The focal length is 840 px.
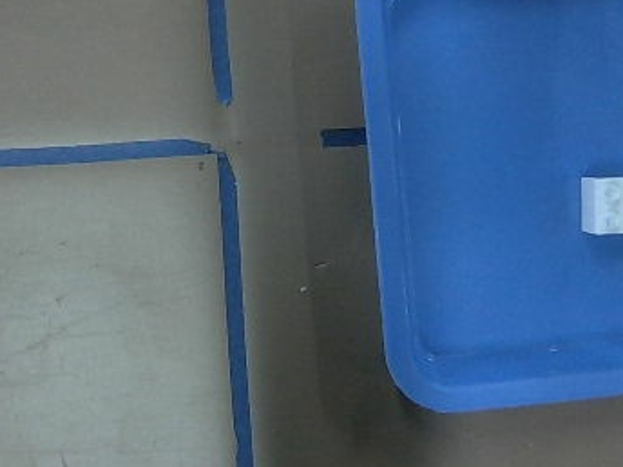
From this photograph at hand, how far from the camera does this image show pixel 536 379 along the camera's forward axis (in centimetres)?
48.6

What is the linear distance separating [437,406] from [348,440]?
2.47 inches

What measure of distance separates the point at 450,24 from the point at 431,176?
0.293 ft

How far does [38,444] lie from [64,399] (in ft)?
0.101

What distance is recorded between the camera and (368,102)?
45.9 centimetres

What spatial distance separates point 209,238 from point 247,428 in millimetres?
116

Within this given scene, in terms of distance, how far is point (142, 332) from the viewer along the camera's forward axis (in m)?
0.494

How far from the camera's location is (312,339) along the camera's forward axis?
503mm

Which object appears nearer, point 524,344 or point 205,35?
point 205,35

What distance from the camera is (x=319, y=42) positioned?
0.486 metres

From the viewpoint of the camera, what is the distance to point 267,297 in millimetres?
499

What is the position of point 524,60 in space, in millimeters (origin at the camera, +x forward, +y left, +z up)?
(494, -125, 102)

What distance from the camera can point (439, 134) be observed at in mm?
495

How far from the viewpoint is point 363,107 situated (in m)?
0.491

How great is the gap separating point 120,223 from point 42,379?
4.03 inches

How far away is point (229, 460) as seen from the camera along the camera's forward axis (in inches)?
19.95

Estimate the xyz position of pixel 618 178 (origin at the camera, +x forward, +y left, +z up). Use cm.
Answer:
(48.5, -17.4, 3.2)

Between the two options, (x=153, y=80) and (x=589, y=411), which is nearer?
(x=153, y=80)

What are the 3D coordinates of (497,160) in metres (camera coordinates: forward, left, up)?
(0.499, -0.109, 0.044)

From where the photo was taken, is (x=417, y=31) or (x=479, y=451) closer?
(x=417, y=31)

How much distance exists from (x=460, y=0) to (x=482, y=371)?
21.6 centimetres
